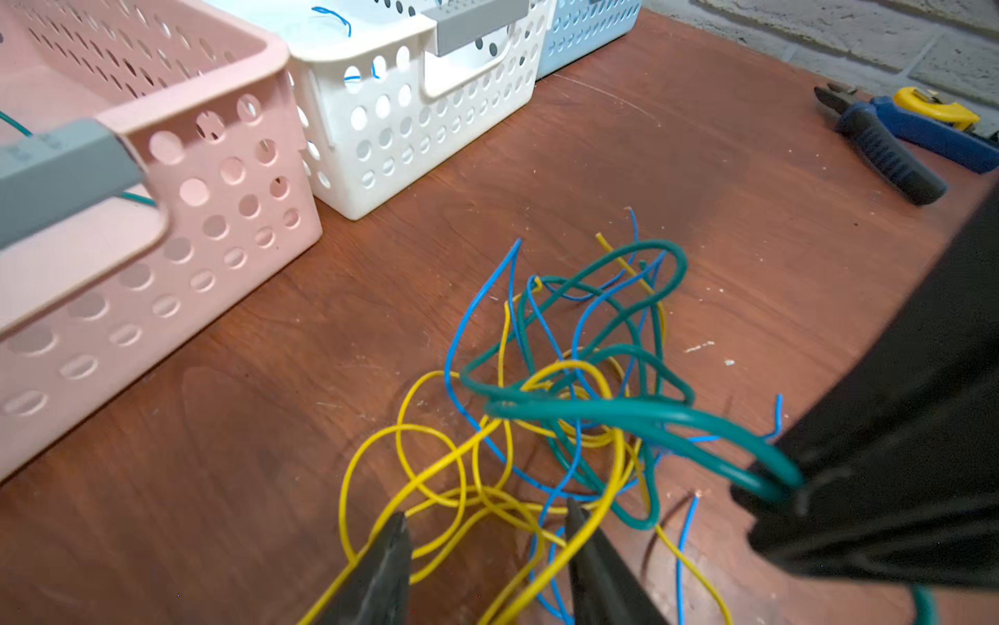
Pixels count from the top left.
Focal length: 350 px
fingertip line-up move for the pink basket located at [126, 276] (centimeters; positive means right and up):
(-11.9, 4.9)
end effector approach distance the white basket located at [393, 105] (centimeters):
13.1
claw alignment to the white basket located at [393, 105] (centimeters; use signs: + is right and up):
(-4.7, 9.8)
